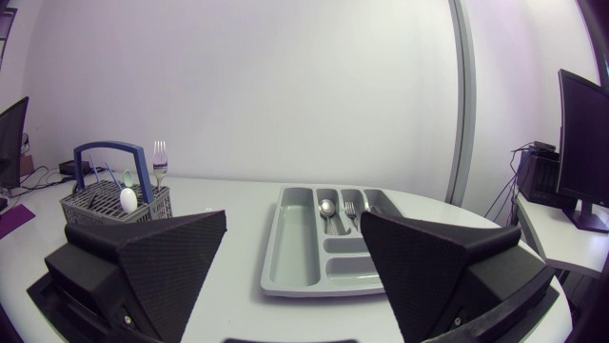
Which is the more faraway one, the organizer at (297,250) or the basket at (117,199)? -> the organizer
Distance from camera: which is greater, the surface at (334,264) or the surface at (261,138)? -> the surface at (261,138)
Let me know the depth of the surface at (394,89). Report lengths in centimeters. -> 74.1 centimetres
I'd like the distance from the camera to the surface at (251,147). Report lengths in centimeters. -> 79.6 centimetres
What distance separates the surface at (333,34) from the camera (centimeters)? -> 69.2 centimetres
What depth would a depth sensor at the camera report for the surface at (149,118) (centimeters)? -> 76.6 centimetres
